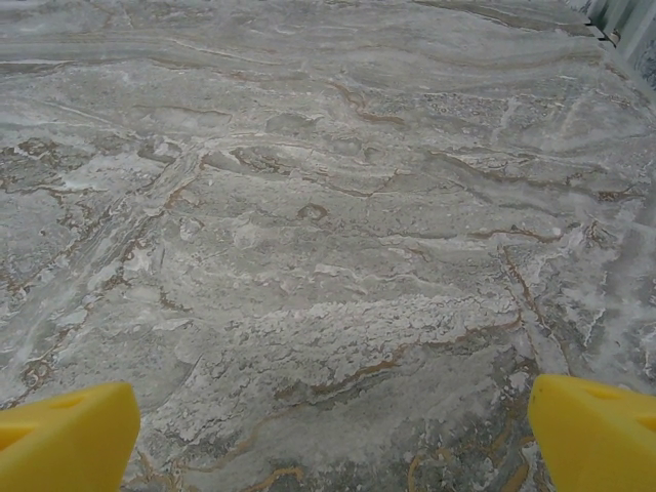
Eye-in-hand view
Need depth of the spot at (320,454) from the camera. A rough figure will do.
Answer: Roughly 6 inches.
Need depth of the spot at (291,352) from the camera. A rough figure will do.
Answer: Roughly 6 inches.
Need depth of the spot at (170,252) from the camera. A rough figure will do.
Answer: Roughly 8 inches.
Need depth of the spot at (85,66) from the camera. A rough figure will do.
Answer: Roughly 12 inches.
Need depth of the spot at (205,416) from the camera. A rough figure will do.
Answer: Roughly 6 inches.
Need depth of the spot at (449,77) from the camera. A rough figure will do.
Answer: Roughly 11 inches.
